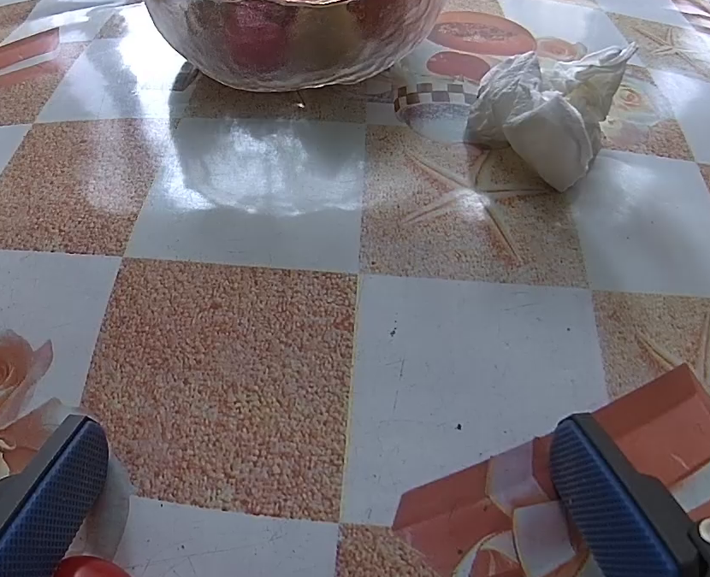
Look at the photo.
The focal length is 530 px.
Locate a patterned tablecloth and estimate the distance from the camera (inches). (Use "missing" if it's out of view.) (245,373), 4.8 in
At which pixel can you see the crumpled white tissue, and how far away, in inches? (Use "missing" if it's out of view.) (549,112), 5.3 in
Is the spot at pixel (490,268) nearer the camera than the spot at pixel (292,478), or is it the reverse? the spot at pixel (292,478)
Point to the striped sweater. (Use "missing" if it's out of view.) missing
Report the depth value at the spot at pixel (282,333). 5.1 in
